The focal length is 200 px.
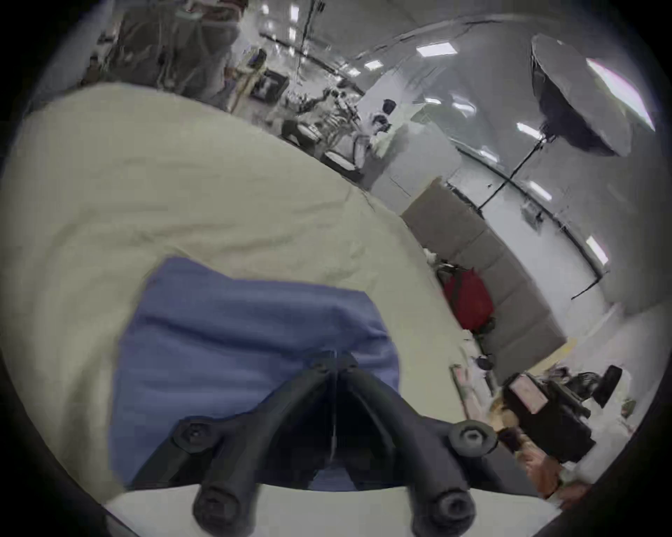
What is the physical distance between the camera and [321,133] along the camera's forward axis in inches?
128.46

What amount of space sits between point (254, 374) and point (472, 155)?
907.0cm

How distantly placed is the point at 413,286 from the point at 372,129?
2695mm

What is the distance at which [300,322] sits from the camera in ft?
0.553

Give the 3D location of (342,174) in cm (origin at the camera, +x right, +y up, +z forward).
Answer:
(9.5, 138.7, 272.4)

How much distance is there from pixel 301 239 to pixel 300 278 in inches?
3.57

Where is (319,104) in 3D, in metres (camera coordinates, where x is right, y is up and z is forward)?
(-0.288, 2.857, 2.674)

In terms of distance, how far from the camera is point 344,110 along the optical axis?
8.080ft

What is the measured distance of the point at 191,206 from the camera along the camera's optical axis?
21.0 centimetres

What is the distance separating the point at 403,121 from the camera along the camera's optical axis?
2.869 m

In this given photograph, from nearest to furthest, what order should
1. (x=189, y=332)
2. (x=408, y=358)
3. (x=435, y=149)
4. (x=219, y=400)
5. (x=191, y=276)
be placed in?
(x=219, y=400)
(x=189, y=332)
(x=191, y=276)
(x=408, y=358)
(x=435, y=149)

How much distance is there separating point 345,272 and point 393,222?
69.9cm

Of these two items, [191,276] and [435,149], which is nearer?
[191,276]

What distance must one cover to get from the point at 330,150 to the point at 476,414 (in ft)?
10.631

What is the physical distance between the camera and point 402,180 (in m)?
2.967

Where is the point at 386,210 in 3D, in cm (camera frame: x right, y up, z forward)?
(26.9, 31.4, 102.5)

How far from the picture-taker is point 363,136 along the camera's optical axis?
2.439 meters

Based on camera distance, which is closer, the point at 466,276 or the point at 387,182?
the point at 466,276

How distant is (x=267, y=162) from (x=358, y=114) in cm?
249.5

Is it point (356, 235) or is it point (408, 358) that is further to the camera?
point (356, 235)

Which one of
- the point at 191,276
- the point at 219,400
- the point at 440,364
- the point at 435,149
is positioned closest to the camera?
the point at 219,400

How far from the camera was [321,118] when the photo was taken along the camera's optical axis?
293.8cm

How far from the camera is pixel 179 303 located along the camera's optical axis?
5.03 inches
